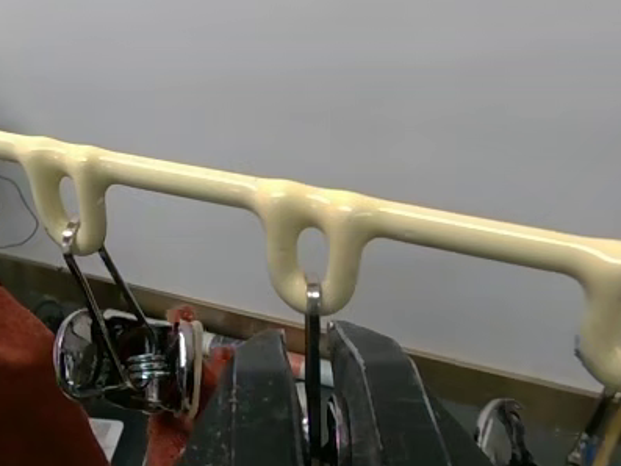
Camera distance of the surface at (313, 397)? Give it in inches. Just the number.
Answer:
3.8
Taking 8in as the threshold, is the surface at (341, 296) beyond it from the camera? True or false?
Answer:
False
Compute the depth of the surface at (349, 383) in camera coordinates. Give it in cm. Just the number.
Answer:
8.3
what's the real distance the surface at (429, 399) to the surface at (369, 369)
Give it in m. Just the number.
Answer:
0.009
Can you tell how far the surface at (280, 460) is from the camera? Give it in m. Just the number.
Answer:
0.065
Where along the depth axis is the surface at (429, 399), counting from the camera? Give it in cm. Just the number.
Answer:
7.6
